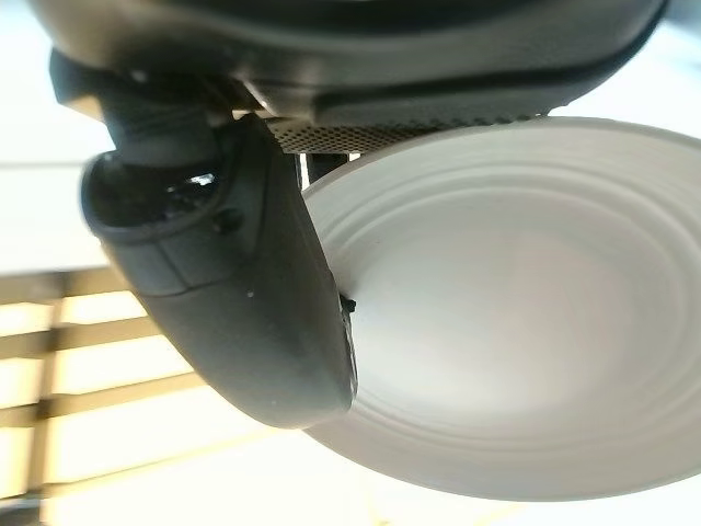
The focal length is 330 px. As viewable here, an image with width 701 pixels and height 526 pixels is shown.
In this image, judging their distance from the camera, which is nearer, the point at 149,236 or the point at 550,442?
the point at 149,236

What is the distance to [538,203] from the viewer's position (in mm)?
109

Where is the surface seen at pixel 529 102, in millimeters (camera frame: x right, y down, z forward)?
(31, -30, 58)

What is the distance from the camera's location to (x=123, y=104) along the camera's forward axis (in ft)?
0.148

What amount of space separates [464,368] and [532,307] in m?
0.047

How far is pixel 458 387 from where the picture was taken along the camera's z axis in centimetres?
17.5

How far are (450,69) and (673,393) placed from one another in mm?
174

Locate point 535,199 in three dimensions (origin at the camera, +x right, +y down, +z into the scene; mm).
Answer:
(60, -24, 108)

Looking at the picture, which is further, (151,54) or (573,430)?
(573,430)

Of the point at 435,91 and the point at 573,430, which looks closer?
the point at 435,91

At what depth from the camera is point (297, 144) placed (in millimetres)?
86

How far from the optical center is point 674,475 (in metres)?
0.139

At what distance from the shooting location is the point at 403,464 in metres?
0.186

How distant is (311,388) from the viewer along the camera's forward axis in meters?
0.079

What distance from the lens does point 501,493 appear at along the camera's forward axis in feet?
0.577

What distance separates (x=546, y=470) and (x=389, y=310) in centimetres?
12.2

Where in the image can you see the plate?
[515, 318]

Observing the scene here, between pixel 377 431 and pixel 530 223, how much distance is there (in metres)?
0.135
